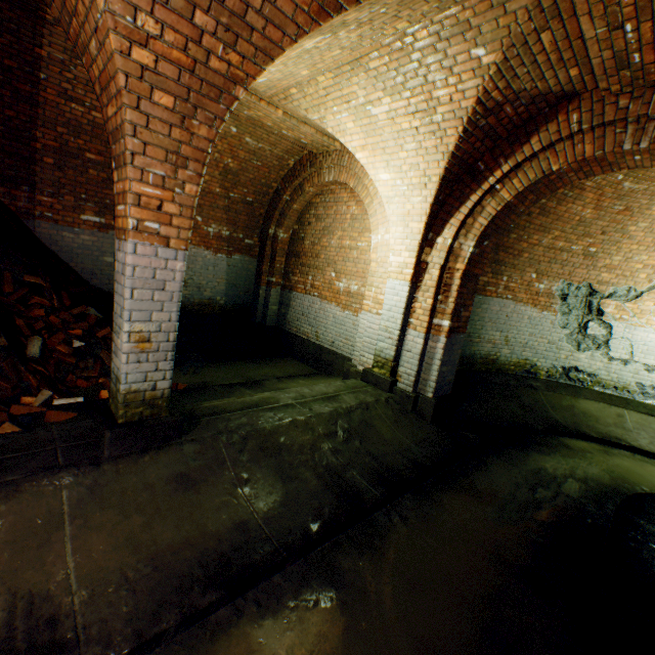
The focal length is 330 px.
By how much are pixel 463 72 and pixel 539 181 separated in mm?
1789

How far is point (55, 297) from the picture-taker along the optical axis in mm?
5184

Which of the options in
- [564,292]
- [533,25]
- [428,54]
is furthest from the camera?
[564,292]

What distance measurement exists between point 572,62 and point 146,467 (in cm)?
567

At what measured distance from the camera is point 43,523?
7.36 ft

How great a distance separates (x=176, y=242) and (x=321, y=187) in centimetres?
552

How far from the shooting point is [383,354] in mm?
5730

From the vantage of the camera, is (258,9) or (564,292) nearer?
(258,9)

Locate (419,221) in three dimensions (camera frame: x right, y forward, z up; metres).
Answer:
(1.42, 5.07, 1.64)

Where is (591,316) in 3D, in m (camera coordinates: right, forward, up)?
(5.88, 7.31, 0.24)

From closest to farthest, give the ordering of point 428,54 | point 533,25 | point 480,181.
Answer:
1. point 533,25
2. point 428,54
3. point 480,181

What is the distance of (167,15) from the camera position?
2.13m

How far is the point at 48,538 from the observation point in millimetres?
2189

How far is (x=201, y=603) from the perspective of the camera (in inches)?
82.5

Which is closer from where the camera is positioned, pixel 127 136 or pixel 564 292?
pixel 127 136

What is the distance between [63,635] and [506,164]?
605 centimetres

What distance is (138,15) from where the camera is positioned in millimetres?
2072

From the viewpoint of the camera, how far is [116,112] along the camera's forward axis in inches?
96.1

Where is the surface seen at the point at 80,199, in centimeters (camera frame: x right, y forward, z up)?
(-462, 612, 240)

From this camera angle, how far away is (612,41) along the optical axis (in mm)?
2918

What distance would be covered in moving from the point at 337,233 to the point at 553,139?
4.19 meters

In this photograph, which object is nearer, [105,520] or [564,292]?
[105,520]

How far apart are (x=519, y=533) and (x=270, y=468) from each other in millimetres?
2683
